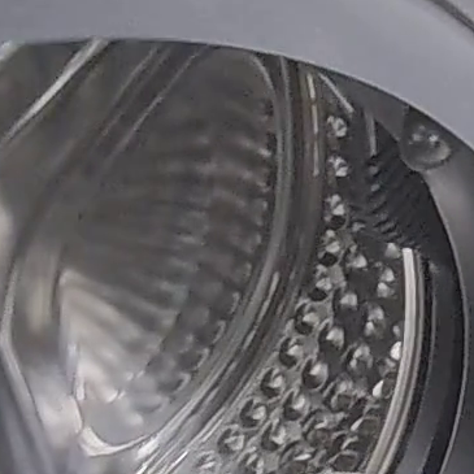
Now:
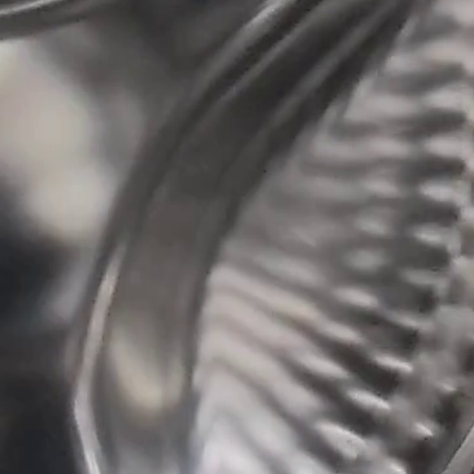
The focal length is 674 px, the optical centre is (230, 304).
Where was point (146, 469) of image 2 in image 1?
[40, 361]
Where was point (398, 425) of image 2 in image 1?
[187, 323]
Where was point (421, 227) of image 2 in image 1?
[184, 214]
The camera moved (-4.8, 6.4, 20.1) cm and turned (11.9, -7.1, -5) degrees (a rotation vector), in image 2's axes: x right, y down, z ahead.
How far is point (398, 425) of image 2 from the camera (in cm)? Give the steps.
Match in image 1: (187, 323)
Lens distortion: small
Corrected for the turn = (187, 323) rotated by (-11.9, 7.1, 5) degrees = (263, 466)
Shift in x = 263 - 398 = -135 px
Pixels from centre = 263 - 230 = 33 px
Depth = (focal length * move right - pixels from centre * move ahead) / shift = (674 * (-4.8) - 33 * 20.1) / (-135) = (-3235.2 - 663.3) / (-135) = -3898.5 / (-135) = 28.9 cm
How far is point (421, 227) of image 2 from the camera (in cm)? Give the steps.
Match in image 1: (184, 214)
Lens distortion: small
Corrected for the turn = (184, 214) rotated by (-11.9, 7.1, 5) degrees = (270, 355)
Shift in x = 270 - 421 = -151 px
Pixels from centre = 270 - 230 = 40 px
Depth = (focal length * move right - pixels from centre * move ahead) / shift = (674 * (-4.8) - 40 * 20.1) / (-151) = (-3235.2 - 804) / (-151) = -4039.2 / (-151) = 26.7 cm
